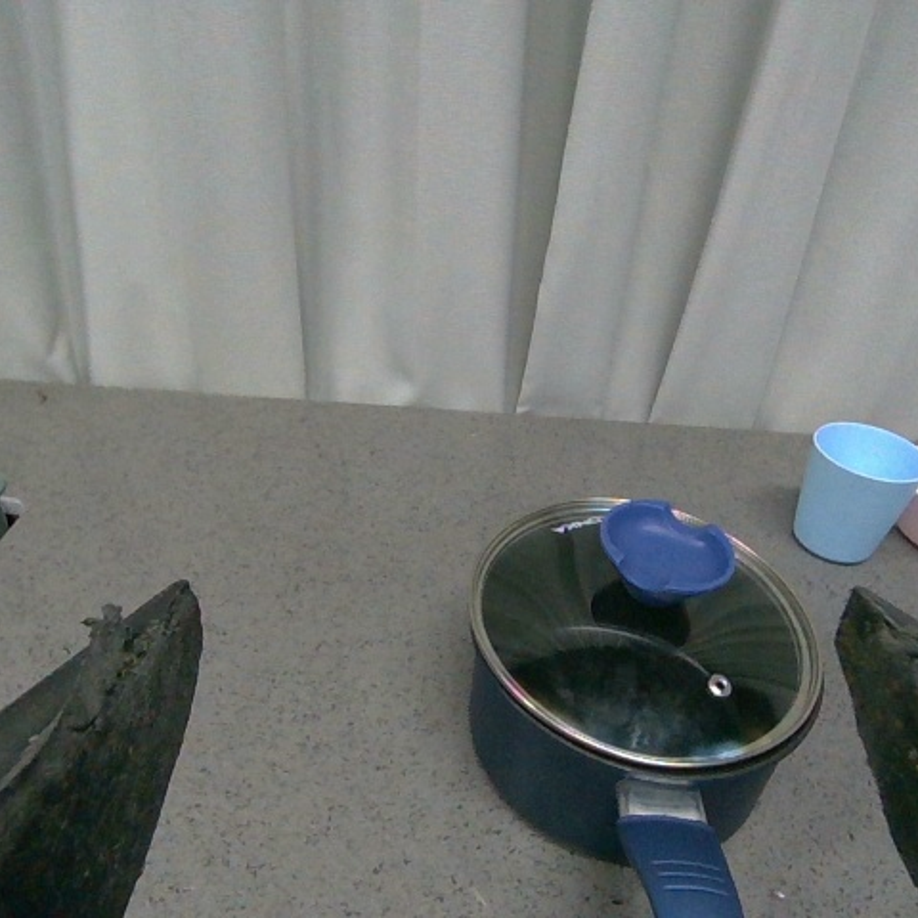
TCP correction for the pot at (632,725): 7 centimeters right and 18 centimeters down
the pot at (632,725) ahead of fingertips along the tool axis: 14 centimeters
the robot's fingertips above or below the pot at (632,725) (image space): above
